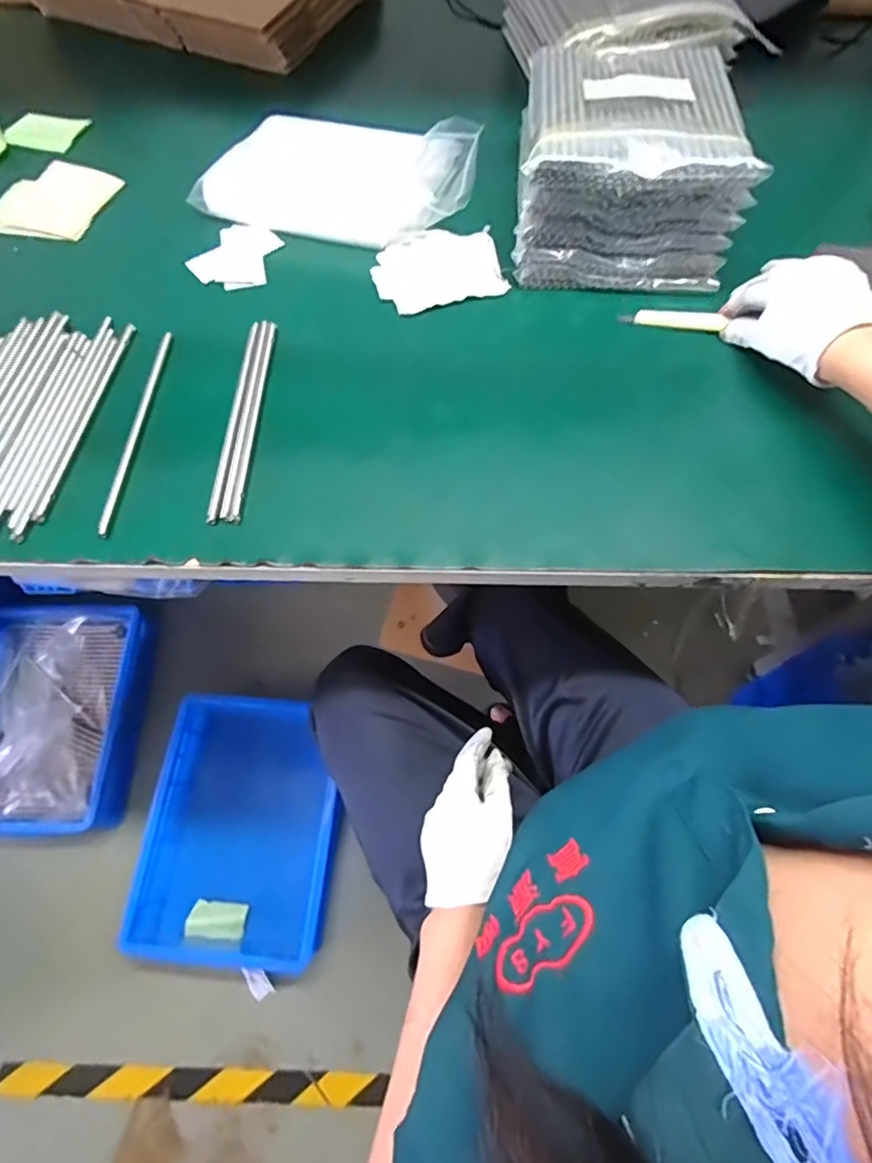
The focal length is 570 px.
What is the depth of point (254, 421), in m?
0.492
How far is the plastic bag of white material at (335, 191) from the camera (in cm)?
60.6
